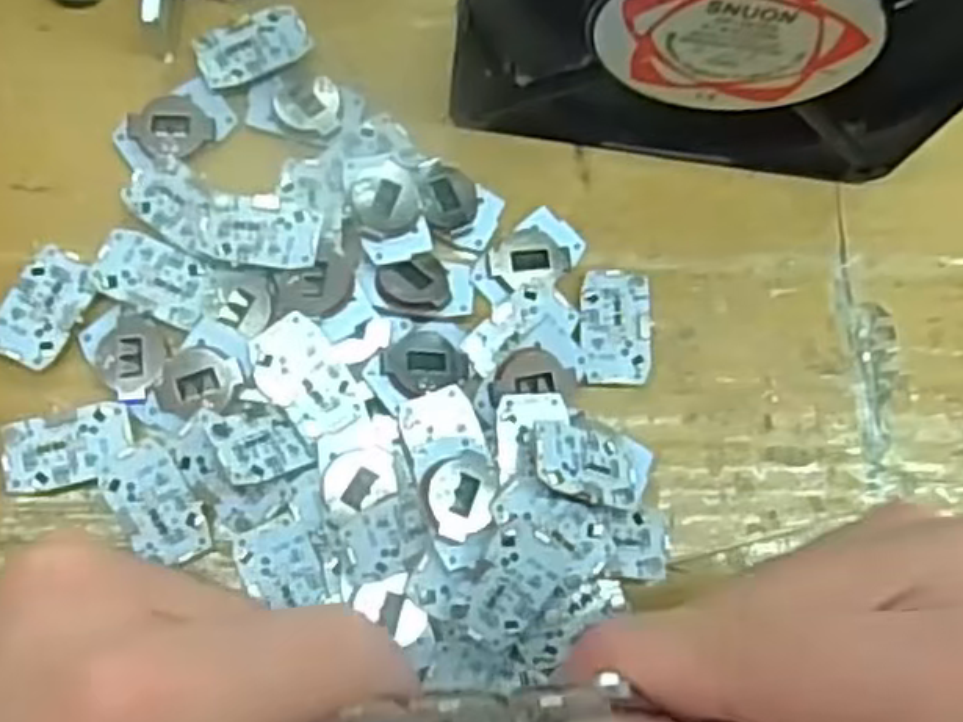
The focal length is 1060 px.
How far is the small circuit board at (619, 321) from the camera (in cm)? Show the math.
Endpoints: (614, 270), (613, 388)
Real size ≈ 3.0 cm
Apparent size = √((614 − 613)² + (388 − 270)²) = 118 px
Depth = focal length × real size ÷ apparent size = 1060 × 3.0 ÷ 118 = 26.9 cm
